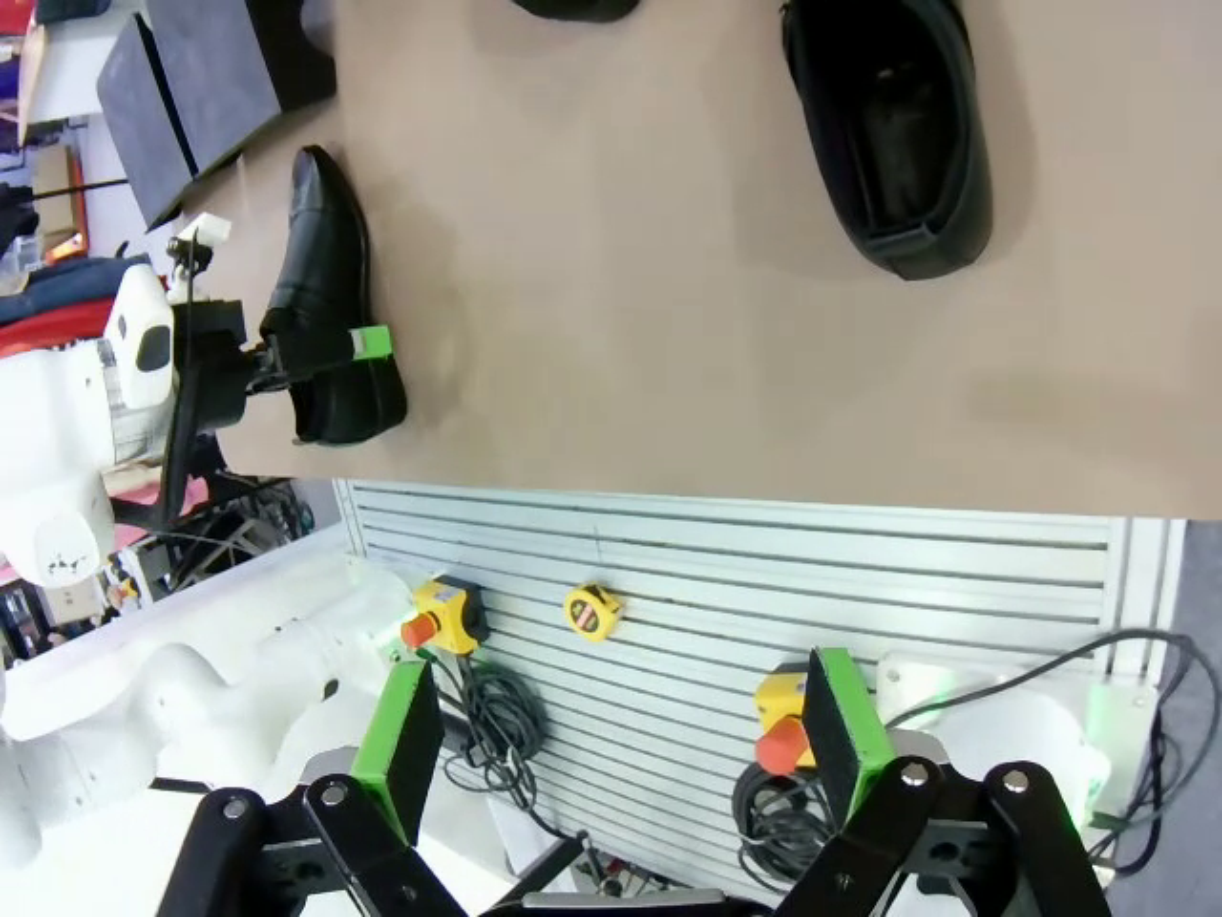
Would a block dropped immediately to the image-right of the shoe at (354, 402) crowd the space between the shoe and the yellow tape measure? yes
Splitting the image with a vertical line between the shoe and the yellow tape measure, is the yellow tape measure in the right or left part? right
